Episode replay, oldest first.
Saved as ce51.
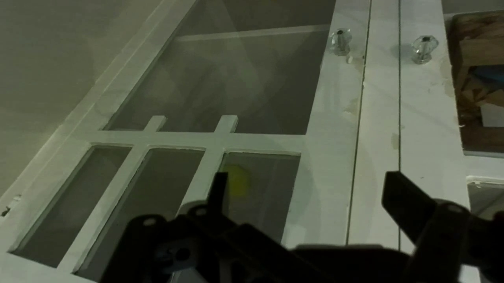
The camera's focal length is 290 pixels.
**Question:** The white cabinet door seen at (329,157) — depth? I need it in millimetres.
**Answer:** 320

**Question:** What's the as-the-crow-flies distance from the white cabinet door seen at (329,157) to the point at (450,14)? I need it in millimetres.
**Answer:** 364

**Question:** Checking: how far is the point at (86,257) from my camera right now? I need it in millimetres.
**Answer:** 344

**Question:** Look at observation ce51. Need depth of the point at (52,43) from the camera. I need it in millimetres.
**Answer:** 512

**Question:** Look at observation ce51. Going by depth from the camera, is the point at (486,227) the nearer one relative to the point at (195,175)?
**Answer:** Yes.

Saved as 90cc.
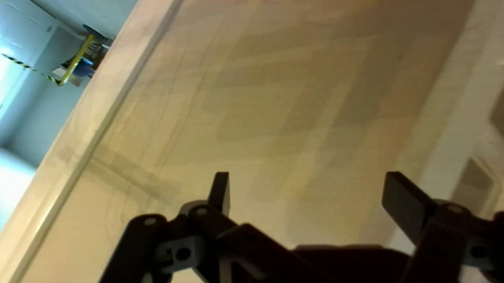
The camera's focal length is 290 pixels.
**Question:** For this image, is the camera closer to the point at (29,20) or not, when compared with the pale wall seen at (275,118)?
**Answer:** No.

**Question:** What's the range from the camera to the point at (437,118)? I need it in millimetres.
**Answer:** 568

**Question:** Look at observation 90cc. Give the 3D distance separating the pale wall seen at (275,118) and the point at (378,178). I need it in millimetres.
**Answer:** 237

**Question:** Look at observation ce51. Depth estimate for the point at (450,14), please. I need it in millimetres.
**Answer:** 475

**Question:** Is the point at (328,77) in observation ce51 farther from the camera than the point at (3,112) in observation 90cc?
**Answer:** No.

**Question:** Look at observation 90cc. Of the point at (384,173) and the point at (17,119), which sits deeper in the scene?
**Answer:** point at (17,119)

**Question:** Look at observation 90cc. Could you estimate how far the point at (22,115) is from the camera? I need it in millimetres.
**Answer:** 3827

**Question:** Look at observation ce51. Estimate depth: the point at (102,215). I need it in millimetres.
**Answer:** 372

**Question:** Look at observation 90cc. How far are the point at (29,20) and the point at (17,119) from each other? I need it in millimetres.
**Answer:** 1267

